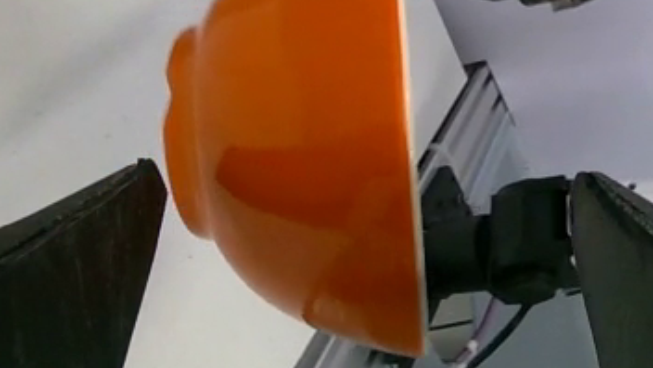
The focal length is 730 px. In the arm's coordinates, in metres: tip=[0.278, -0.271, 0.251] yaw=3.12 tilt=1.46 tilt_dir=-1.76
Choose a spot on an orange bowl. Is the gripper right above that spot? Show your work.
Orange bowl: pixel (290, 160)
Spot straight below the gripper: (207, 218)
Error right in the image ≈ -0.017 m (measured in the arm's xy plane; from this camera angle, the point appears right of the landing spot)
Error up in the image ≈ -0.001 m
Image right, in the arm's axes = (cos(yaw), sin(yaw)) = (cos(3.12), sin(3.12)) = (-1.000, 0.022)
Image up, in the arm's axes = (-sin(yaw), cos(yaw)) = (-0.022, -1.000)
Move = error right · image right + error up · image up = -0.017 · (-1.000, 0.022) + (-0.001) · (-0.022, -1.000) = (0.017, 0.001) m
Goal = tip + move = (0.278, -0.271) + (0.017, 0.001) = (0.295, -0.270) m
Distance to move = √(0.017² + 0.001²) = 0.017 m
Lined up (within 0.02 m)? 0.017 < 0.02, so yes
